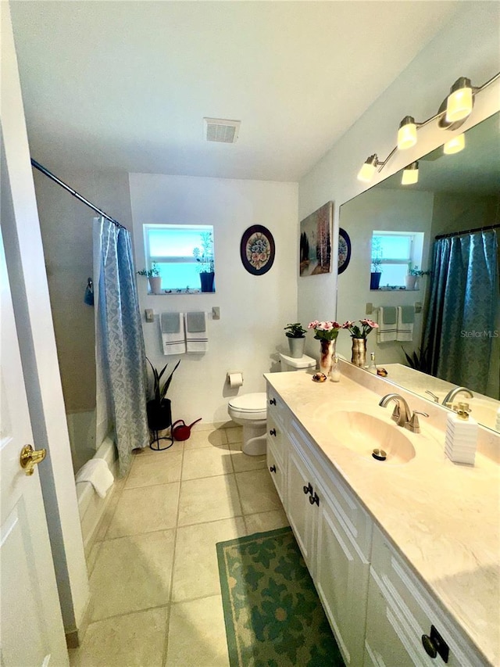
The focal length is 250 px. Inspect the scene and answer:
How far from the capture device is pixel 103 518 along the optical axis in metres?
1.57

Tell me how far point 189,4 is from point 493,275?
1455 millimetres

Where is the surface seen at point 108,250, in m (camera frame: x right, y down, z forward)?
(-1.00, -0.58, 1.74)

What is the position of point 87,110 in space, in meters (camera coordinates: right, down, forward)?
(-0.91, -1.24, 1.38)

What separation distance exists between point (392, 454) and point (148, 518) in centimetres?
150

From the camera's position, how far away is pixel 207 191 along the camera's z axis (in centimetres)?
227

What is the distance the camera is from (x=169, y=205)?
2.23 meters

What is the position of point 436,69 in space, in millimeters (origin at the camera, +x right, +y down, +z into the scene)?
(765, -1080, 1015)

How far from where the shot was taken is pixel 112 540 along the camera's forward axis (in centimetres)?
143

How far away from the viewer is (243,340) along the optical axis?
254cm

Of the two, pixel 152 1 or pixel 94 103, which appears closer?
pixel 152 1

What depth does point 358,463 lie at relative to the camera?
2.79 feet

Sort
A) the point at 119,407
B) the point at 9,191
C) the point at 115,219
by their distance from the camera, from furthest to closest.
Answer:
the point at 115,219, the point at 119,407, the point at 9,191

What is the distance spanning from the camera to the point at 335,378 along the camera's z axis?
164 cm

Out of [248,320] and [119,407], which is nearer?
[119,407]

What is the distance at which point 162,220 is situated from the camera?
2.24 metres

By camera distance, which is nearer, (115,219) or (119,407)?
(119,407)

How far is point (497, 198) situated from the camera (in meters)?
0.85

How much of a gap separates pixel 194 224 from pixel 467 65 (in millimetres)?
1921

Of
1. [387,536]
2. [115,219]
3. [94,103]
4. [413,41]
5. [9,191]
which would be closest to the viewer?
[387,536]

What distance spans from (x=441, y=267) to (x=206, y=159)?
180 cm

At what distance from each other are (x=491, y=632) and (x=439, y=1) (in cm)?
178

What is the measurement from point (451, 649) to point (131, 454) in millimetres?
2220
